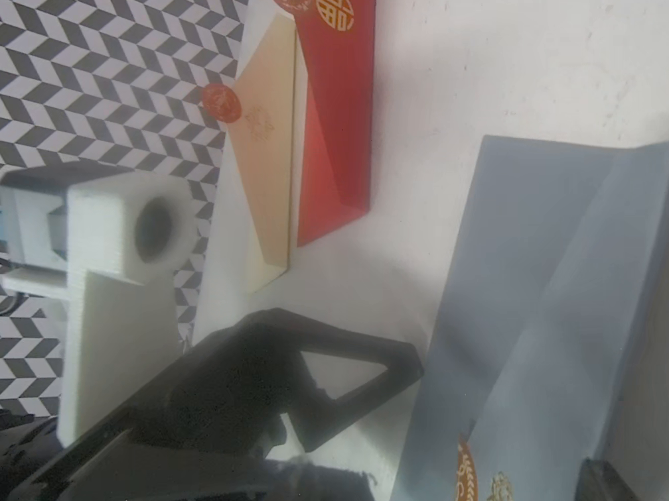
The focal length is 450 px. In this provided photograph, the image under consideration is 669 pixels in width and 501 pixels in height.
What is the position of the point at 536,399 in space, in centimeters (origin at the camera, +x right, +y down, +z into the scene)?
(5.8, 4.0, 11.9)

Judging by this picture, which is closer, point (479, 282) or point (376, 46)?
point (479, 282)

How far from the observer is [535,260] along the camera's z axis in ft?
0.43

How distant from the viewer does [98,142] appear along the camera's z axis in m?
0.61

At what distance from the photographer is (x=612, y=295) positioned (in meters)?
0.10

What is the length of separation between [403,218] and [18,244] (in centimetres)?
14.0

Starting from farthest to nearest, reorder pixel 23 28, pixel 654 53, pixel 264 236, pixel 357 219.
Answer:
1. pixel 23 28
2. pixel 264 236
3. pixel 357 219
4. pixel 654 53

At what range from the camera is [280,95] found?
37.6 cm

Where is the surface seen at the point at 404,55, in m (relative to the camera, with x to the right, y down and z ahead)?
(0.038, -0.095, 0.225)

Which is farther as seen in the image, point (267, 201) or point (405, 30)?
point (267, 201)

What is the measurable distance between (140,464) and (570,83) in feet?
0.55

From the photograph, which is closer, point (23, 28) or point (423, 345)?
point (423, 345)

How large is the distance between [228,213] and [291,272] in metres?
0.23

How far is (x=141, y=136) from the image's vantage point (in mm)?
630

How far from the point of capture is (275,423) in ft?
0.67

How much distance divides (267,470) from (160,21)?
61.3cm

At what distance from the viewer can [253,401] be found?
0.20m

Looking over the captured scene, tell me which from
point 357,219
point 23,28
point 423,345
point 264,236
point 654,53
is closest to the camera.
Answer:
point 654,53

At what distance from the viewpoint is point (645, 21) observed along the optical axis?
10.8 centimetres

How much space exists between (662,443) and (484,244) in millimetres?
78

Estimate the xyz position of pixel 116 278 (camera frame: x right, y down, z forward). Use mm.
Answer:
(-67, 8, 160)

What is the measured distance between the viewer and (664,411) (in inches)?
3.80

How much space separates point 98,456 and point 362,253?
0.14 m
